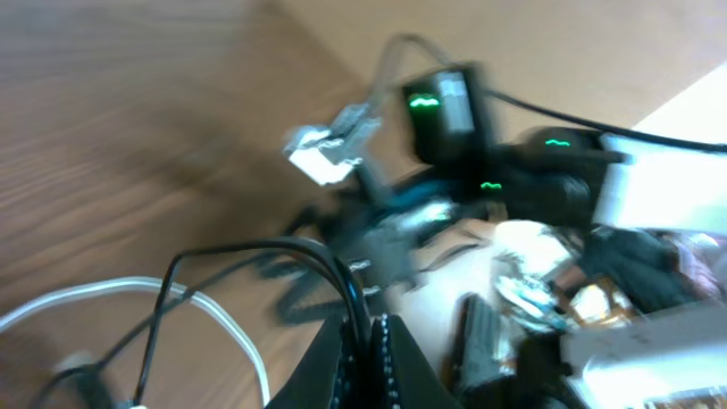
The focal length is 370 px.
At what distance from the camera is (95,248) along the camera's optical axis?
0.310 meters

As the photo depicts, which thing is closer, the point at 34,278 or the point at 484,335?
the point at 34,278

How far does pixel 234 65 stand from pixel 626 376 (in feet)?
2.036

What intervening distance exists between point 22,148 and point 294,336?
11.73 inches

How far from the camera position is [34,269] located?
0.275 meters

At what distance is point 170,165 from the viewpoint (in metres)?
0.402

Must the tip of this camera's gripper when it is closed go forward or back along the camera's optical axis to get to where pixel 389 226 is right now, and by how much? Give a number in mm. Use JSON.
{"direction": "forward", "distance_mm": 148}

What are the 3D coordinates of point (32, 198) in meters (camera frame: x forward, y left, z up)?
(0.300, 0.274, 0.006)

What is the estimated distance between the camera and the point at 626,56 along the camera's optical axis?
68.8 cm

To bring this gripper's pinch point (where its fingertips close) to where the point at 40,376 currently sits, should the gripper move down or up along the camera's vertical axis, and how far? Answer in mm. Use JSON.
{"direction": "down", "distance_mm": 81}

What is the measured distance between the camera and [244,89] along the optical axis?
0.557 meters

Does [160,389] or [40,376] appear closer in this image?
[40,376]

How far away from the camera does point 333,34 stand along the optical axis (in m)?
0.856

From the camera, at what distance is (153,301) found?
1.034ft

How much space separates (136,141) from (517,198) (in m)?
0.380

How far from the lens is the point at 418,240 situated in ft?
0.910

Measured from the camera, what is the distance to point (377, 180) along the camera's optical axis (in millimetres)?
270

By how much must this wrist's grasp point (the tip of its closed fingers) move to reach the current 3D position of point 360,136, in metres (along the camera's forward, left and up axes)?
(0.160, 0.003, 0.081)

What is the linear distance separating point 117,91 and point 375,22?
57.4cm

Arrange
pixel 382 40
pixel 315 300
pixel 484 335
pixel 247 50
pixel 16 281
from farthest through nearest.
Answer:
pixel 382 40 → pixel 247 50 → pixel 484 335 → pixel 16 281 → pixel 315 300

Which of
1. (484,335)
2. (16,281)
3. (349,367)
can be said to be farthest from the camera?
(484,335)

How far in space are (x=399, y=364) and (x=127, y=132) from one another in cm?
42.7

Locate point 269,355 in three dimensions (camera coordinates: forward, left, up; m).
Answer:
(0.354, 0.093, -0.144)

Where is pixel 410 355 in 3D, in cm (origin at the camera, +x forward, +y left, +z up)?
(7.1, -0.9, -2.9)

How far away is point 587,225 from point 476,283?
1.426 ft

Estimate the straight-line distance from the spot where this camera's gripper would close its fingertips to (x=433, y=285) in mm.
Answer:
506

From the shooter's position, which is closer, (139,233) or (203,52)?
(139,233)
